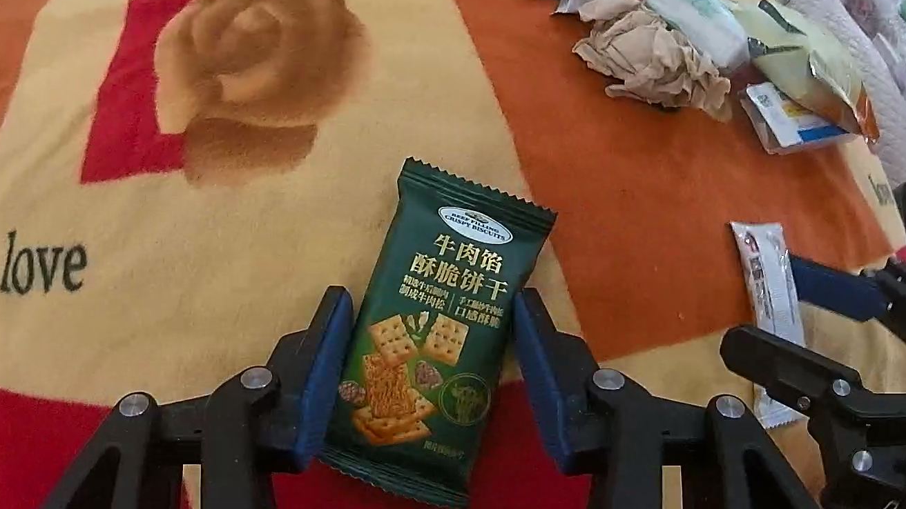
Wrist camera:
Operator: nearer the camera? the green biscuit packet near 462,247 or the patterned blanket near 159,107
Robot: Should be the green biscuit packet.
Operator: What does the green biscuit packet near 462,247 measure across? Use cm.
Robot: Roughly 4.0 centimeters.
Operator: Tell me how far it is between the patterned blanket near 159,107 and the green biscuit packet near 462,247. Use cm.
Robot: Roughly 13.6 centimeters.
